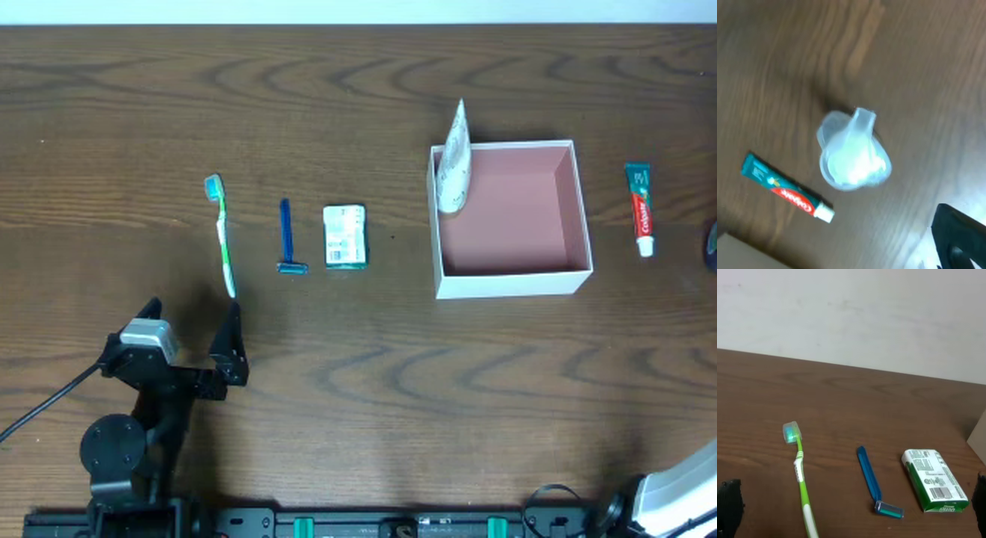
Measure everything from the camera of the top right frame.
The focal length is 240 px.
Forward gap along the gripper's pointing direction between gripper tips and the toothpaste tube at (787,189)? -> 19.5 centimeters
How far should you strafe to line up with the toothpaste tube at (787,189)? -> left 4.1 centimeters
